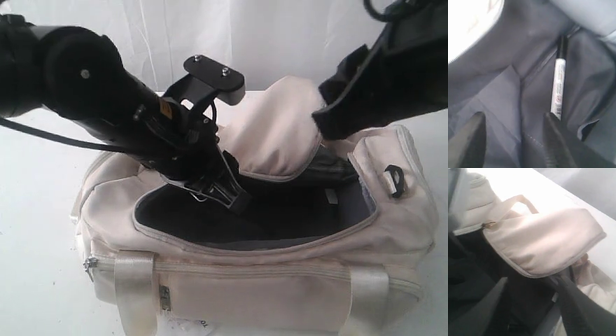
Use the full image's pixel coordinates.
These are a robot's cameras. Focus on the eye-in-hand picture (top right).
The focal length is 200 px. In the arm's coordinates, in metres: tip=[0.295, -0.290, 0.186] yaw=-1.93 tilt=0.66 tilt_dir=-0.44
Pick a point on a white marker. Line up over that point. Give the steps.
White marker: pixel (558, 83)
Spot straight below the gripper: (506, 131)
Error right in the image: about 0.064 m
Error up in the image: about 0.056 m
Image right, in the arm's axes = (cos(yaw), sin(yaw)) = (cos(-1.93), sin(-1.93)) = (-0.352, -0.936)
Image up, in the arm's axes = (-sin(yaw), cos(yaw)) = (0.936, -0.352)
Move = error right * image right + error up * image up = 0.064 * (-0.352, -0.936) + 0.056 * (0.936, -0.352) = (0.030, -0.080) m
Goal = tip + move = (0.295, -0.290) + (0.030, -0.080) = (0.325, -0.370) m
Length of the move = sqrt(0.030^2 + (-0.080)^2) = 0.085 m
Already lined up (within 0.02 m)? 0.085 >= 0.02, so no
